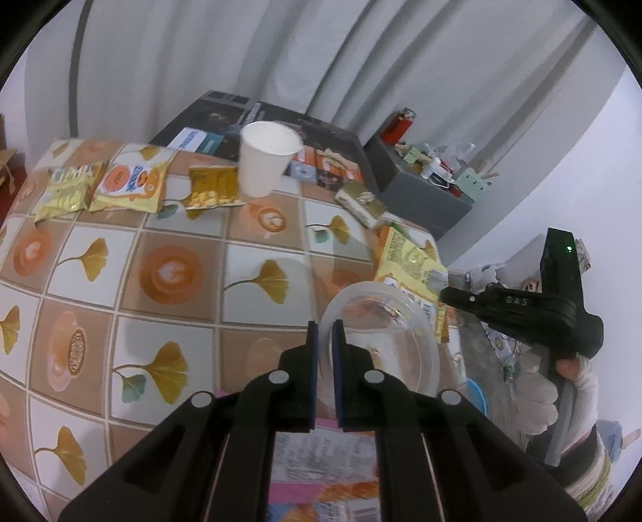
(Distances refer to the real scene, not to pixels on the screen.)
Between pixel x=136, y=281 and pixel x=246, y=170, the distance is 6.9 in.
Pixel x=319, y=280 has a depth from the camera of 11.0 in.
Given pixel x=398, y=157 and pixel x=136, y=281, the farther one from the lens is pixel x=398, y=157.
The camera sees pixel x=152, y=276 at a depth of 7.6 in.
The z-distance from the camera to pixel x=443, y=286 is 10.0 in.
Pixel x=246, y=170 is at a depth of 10.6 in.
